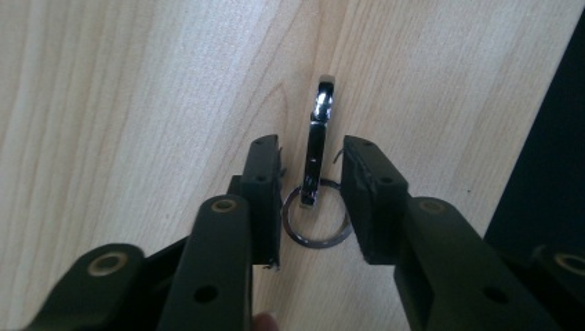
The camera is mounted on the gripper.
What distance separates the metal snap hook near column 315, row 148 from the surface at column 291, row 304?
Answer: Roughly 0.07 metres.
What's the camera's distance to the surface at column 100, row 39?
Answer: Roughly 0.12 metres.
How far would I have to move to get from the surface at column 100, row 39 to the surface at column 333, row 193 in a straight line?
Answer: Roughly 0.11 metres.
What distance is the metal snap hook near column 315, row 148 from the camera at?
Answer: Roughly 0.10 metres.
